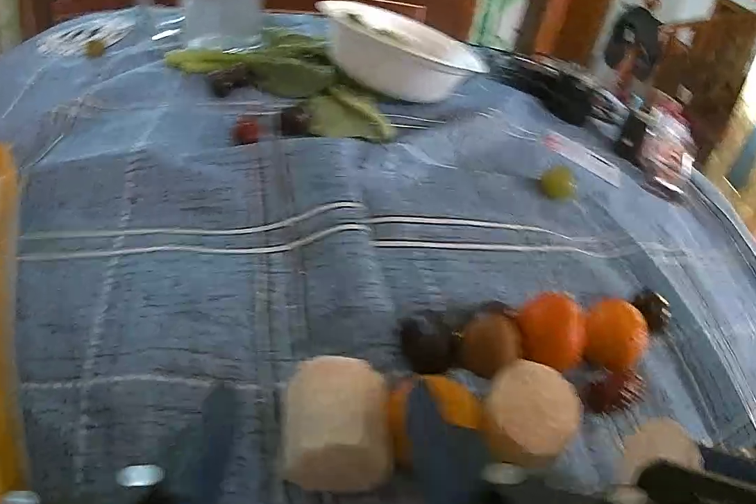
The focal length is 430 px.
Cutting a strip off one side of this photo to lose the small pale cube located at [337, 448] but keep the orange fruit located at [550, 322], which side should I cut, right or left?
Left

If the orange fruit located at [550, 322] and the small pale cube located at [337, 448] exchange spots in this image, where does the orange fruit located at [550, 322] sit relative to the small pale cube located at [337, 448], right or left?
Left

